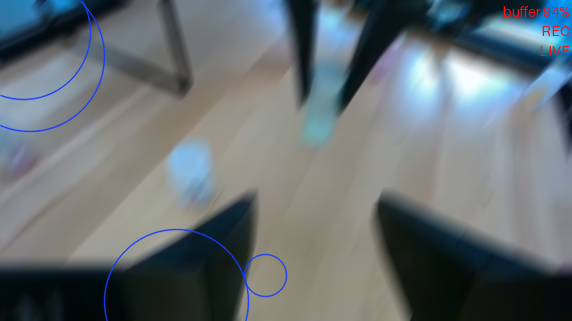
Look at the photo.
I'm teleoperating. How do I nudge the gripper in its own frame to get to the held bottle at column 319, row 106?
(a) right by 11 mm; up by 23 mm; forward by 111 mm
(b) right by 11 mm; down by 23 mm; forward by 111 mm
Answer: a
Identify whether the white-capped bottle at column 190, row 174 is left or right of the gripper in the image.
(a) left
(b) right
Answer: a
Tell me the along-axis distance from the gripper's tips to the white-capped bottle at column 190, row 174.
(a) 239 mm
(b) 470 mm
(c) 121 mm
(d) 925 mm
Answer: c
